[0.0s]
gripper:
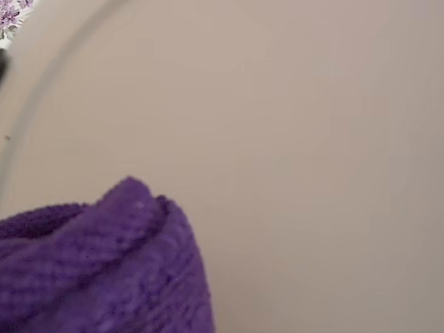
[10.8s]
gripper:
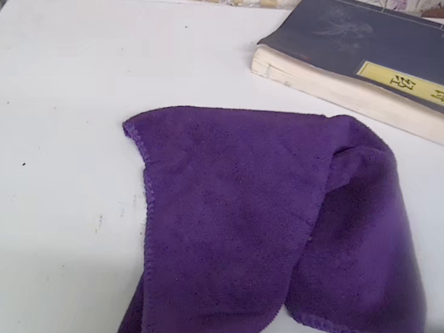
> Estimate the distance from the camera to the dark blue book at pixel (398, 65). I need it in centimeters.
35.6 centimetres.
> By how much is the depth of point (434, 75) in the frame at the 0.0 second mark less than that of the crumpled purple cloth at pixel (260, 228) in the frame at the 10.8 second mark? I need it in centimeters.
15.7 centimetres.
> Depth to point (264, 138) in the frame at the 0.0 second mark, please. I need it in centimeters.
10.1 centimetres.
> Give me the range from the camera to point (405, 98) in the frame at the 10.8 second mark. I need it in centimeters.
32.5 centimetres.
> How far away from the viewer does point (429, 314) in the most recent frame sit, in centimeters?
24.7 centimetres.
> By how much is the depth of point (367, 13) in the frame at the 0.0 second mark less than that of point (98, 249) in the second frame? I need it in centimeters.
14.9 centimetres.
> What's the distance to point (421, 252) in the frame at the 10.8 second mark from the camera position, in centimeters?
27.1 centimetres.
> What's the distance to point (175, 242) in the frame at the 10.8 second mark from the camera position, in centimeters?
25.0 centimetres.
